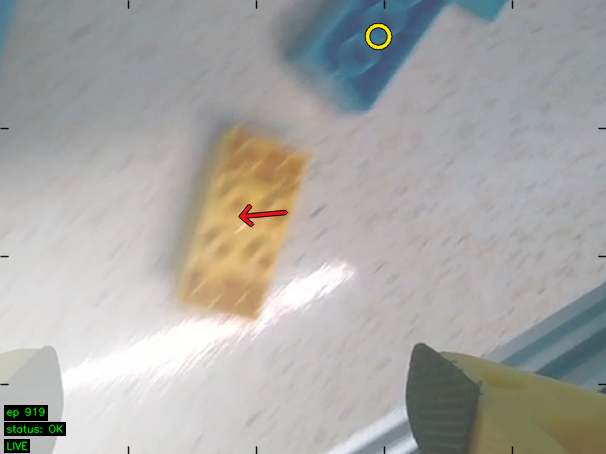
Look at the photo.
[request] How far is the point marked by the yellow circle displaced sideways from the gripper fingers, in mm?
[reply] Something like 50 mm to the right.
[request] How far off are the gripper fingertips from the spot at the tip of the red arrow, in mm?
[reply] Looks like 96 mm.
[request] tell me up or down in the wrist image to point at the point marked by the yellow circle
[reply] Shift up, then it points at the point marked by the yellow circle.
